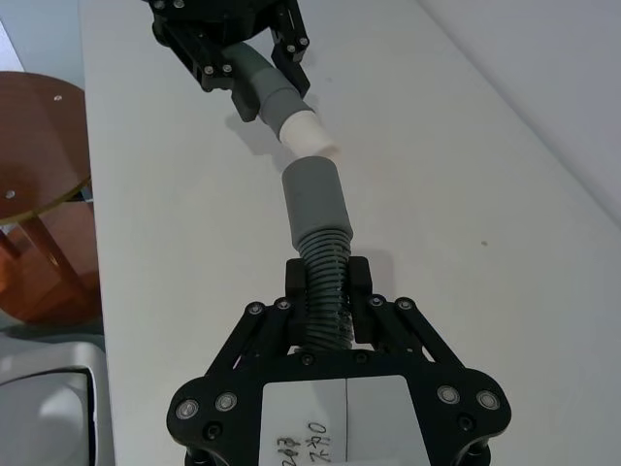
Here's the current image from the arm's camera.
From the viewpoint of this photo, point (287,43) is 23 centimeters away.
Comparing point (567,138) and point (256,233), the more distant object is point (567,138).
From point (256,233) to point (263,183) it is 6 centimeters.
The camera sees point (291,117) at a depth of 21 centimeters.
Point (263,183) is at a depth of 38 centimeters.
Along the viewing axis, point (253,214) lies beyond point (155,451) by 11 centimeters.
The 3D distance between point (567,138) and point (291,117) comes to 37 centimeters.
